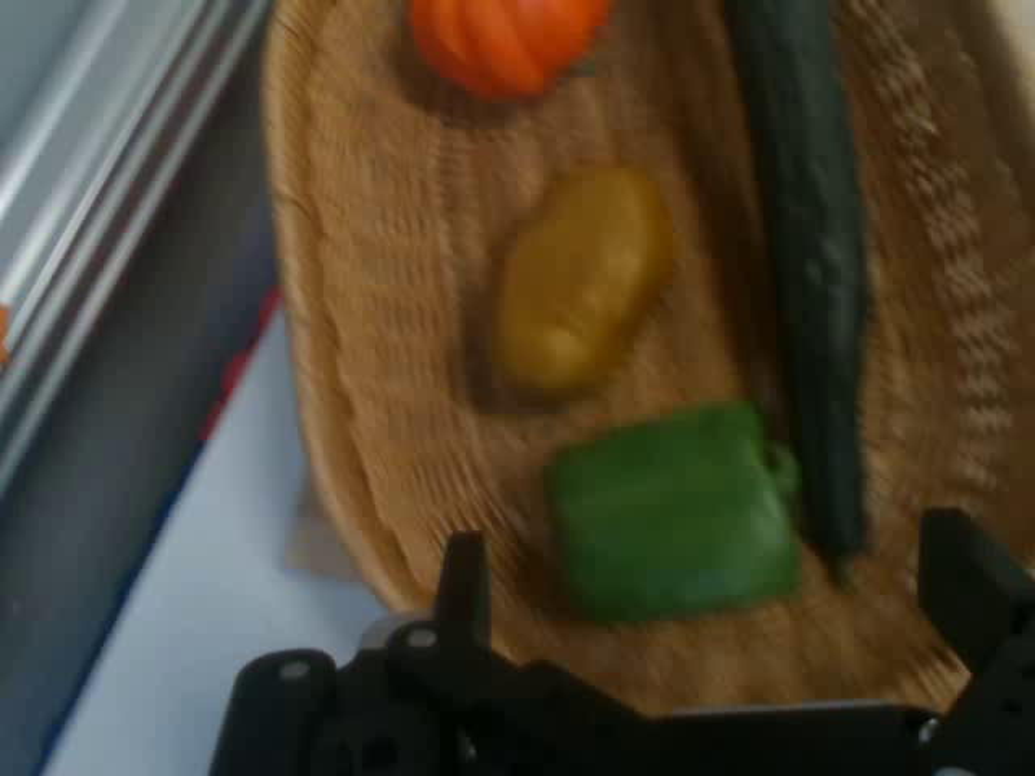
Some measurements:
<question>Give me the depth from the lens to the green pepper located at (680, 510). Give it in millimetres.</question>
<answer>Somewhere near 313 mm.</answer>
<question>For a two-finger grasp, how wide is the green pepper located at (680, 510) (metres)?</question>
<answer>It measures about 0.080 m.</answer>
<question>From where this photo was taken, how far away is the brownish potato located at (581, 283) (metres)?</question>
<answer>Looks like 0.325 m.</answer>
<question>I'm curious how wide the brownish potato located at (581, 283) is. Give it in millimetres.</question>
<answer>I'd say 54 mm.</answer>
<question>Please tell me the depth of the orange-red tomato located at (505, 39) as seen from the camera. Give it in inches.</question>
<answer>About 14.4 in.</answer>
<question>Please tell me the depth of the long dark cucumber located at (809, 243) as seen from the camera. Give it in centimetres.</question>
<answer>The camera is 33.0 cm from the long dark cucumber located at (809, 243).</answer>
